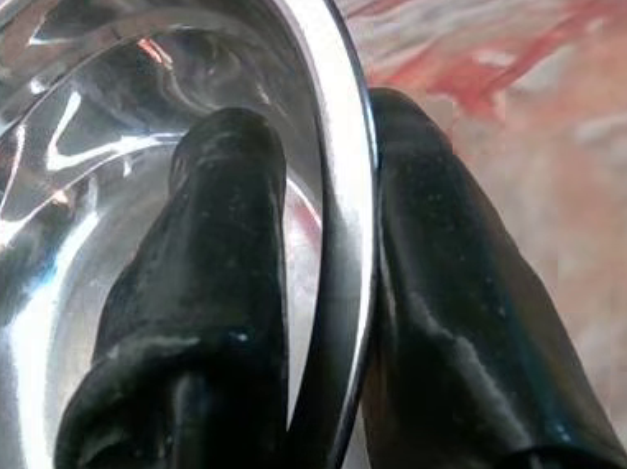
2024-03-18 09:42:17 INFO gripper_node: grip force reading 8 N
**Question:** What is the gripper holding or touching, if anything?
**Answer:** The gripper has its two black fingers on either side of the rim of a shiny metal bowl.

**Question:** what depth is the bowl at (15, 269) at
I need it in cm.
**Answer:** 16.0 cm.

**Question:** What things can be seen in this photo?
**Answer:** A shiny metal bowl, two black gripper fingers and a surface with a blurry red and pinkish pattern are in view.

**Question:** So is the surface at (466, 106) further from the camera than 40 cm, would you say? Write 1 for yes and 0 for no.
**Answer:** 0

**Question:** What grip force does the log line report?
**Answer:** 8 N

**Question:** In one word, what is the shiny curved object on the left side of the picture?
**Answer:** Bowl

